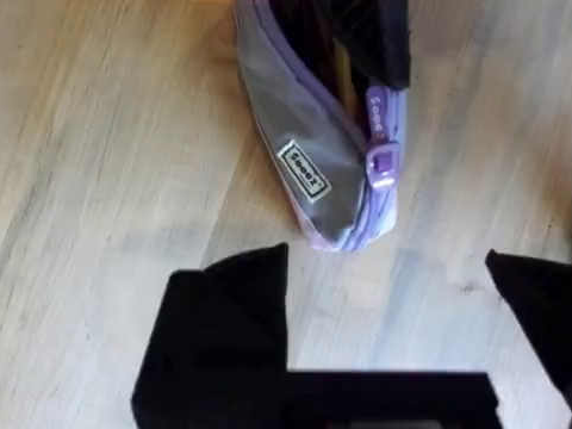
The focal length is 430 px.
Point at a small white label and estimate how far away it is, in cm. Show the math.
Location: (311, 180)
Opposite edges: (286, 145), (322, 196)
Size in the image = sqrt((322 - 286)**2 + (196 - 145)**2) = 62 px
Actual size ~ 3.9 cm
Distance from the camera = focal length * actual size / size in the image = 430 * 3.9 / 62 = 27.0 cm
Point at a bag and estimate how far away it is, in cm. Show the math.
Location: (335, 148)
Opposite edges: (257, 125), (404, 125)
Size in the image = 404 - 257 = 147 px
Actual size ~ 9.3 cm
Distance from the camera = focal length * actual size / size in the image = 430 * 9.3 / 147 = 27.2 cm
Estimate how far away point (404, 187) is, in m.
0.34
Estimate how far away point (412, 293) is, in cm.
33.4
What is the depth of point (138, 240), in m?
0.32
